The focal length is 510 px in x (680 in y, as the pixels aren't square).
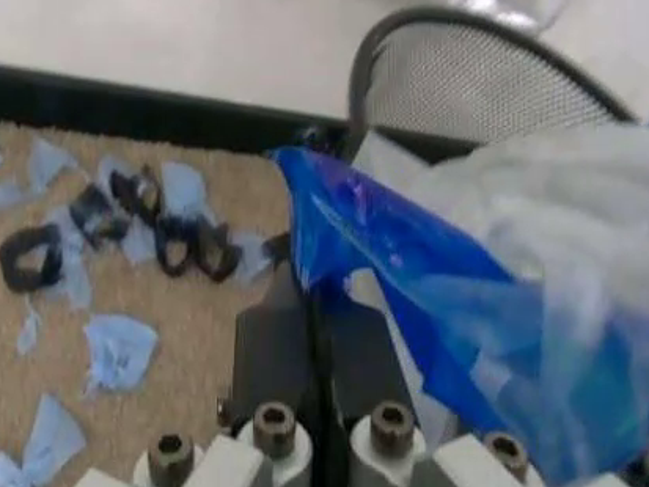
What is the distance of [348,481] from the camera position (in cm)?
8.8

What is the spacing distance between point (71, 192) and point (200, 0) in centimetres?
18.5

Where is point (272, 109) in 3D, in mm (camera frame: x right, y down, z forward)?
(-60, -113, 583)

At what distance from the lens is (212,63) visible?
1.722 feet

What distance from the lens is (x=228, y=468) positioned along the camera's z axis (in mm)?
73

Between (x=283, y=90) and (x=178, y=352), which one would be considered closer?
(x=178, y=352)

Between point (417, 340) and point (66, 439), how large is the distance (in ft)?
1.127

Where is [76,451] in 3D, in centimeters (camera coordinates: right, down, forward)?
(-19.1, 12.0, 36.3)

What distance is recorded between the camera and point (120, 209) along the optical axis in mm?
483

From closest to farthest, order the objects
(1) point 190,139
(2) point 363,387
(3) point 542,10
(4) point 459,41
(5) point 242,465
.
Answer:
(5) point 242,465, (2) point 363,387, (4) point 459,41, (3) point 542,10, (1) point 190,139

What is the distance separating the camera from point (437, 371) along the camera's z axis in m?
0.119

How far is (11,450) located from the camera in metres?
0.346

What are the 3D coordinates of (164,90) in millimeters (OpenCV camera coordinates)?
(-168, -120, 526)

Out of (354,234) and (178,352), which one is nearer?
(354,234)

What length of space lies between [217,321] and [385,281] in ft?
1.260

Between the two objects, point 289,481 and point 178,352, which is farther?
point 178,352

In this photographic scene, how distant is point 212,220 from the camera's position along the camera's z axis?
20.84 inches

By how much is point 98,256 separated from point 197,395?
13.6 cm

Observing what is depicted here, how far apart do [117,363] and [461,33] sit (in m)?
0.320

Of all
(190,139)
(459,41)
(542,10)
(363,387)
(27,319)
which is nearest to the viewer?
(363,387)

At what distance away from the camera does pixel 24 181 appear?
1.500 ft

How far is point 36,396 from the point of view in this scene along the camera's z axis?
1.221 ft

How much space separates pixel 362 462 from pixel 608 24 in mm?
698
